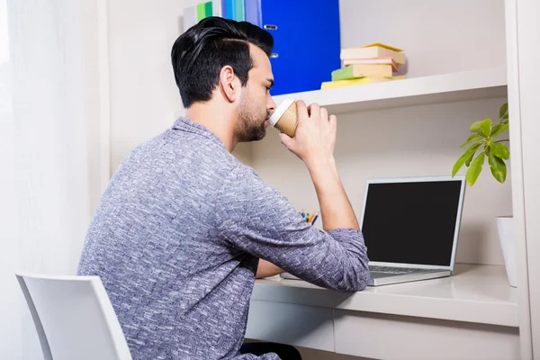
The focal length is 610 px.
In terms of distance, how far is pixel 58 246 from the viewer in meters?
1.65

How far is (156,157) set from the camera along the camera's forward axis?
116 centimetres

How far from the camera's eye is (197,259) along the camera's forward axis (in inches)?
43.3

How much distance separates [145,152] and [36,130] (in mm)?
550

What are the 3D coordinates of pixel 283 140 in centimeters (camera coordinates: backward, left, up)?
(-146, -3, 9)

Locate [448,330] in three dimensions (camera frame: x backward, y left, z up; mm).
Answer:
(-1268, -370, -312)

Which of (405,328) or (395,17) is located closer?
(405,328)

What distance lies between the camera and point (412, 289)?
54.8 inches

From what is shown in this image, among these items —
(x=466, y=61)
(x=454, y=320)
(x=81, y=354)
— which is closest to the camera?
(x=81, y=354)

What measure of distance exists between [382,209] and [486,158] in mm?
333

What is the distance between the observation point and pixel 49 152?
5.34 ft

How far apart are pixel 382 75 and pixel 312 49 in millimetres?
287

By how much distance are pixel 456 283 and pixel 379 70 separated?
0.63 metres

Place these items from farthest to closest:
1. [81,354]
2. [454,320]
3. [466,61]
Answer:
[466,61] → [454,320] → [81,354]

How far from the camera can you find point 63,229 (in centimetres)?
166

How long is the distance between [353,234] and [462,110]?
0.72 metres

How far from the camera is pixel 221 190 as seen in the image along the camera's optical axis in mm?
1087

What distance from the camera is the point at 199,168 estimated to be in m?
1.12

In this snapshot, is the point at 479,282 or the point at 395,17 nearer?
the point at 479,282

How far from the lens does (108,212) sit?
112 cm

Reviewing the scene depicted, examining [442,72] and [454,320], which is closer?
[454,320]

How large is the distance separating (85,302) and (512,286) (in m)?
0.93

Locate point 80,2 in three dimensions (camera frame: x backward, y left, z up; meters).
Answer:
(-1.78, 0.55, 0.52)
